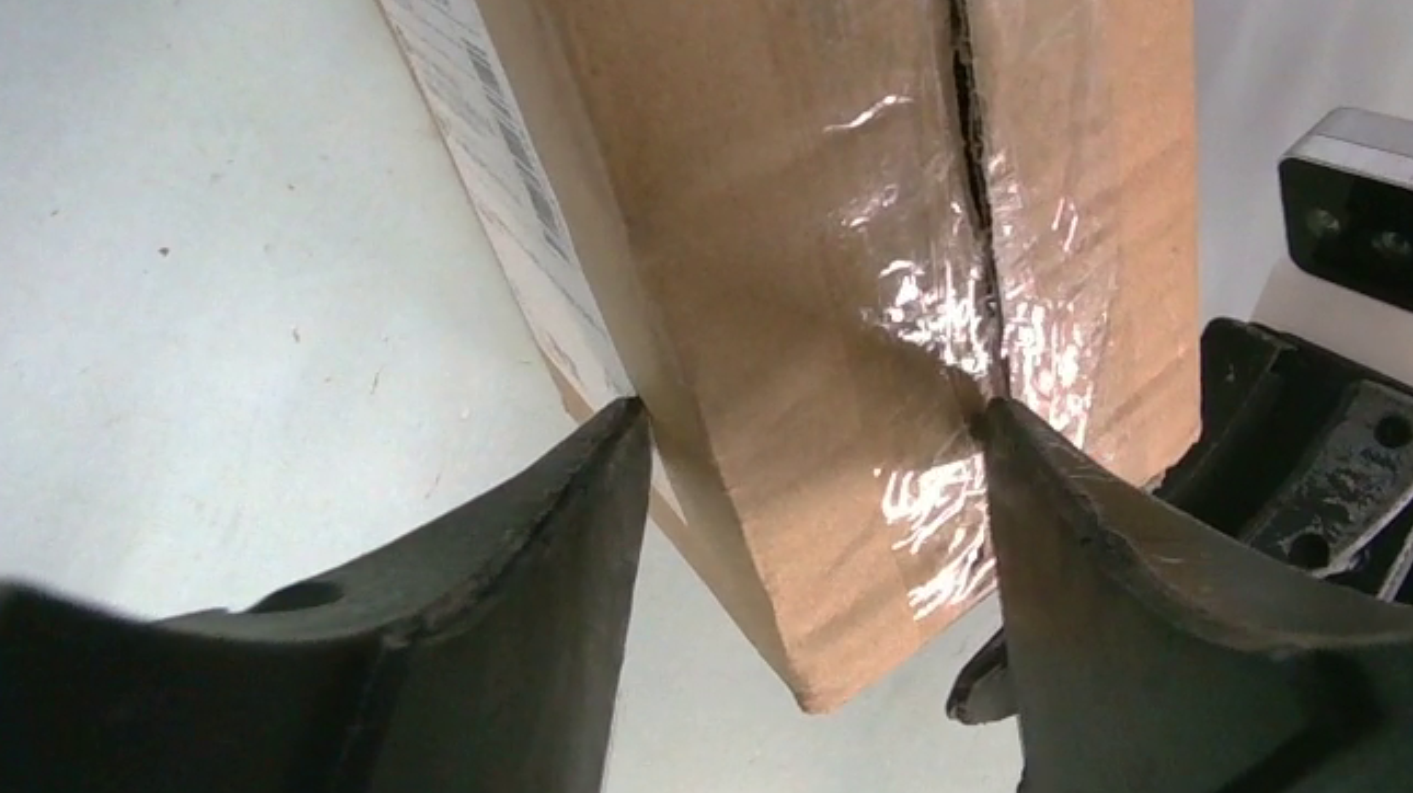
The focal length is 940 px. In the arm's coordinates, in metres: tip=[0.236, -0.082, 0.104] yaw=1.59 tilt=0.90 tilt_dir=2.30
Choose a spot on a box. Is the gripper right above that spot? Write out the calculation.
Box: at (789, 7)
Going straight down, the gripper lands at: (817, 416)
Gap right in the image ≈ -0.021 m
Gap up in the image ≈ 0.062 m
Image right, in the arm's axes = (cos(yaw), sin(yaw)) = (cos(1.59), sin(1.59)) = (-0.019, 1.000)
Image up, in the arm's axes = (-sin(yaw), cos(yaw)) = (-1.000, -0.019)
Move = gap right × image right + gap up × image up = -0.021 × (-0.019, 1.000) + 0.062 × (-1.000, -0.019) = (-0.062, -0.022) m
Target = tip + move = (0.236, -0.082) + (-0.062, -0.022) = (0.174, -0.104) m
Distance to move = √((-0.062)² + (-0.022)²) = 0.066 m
Lined up (within 0.02 m)? 0.066 ≥ 0.02, so no
